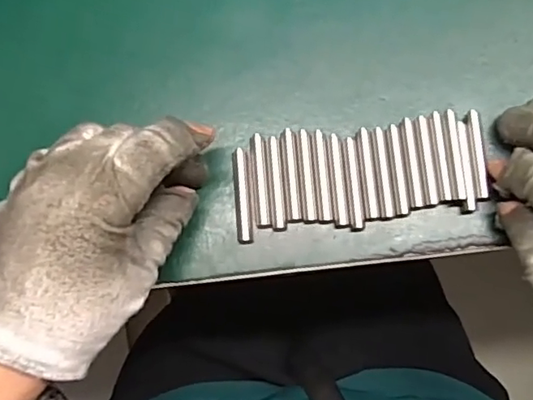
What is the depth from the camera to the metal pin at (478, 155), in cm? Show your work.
Edges: (472, 110), (484, 201)
Actual span across the view ≈ 4.9 cm
Apparent span = √((484 − 472)² + (201 − 110)²) = 92 px
Focal length ≈ 560 px
Depth = focal length × actual span / apparent span = 560 × 4.9 / 92 = 29.8 cm
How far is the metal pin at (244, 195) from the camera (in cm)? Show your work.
Edges: (239, 147), (246, 243)
Actual span across the view ≈ 4.9 cm
Apparent span = √((246 − 239)² + (243 − 147)²) = 96 px
Depth = focal length × actual span / apparent span = 560 × 4.9 / 96 = 28.6 cm
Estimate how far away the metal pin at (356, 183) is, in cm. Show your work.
Edges: (352, 137), (358, 230)
Actual span across the view ≈ 4.9 cm
Apparent span = √((358 − 352)² + (230 − 137)²) = 93 px
Depth = focal length × actual span / apparent span = 560 × 4.9 / 93 = 29.5 cm
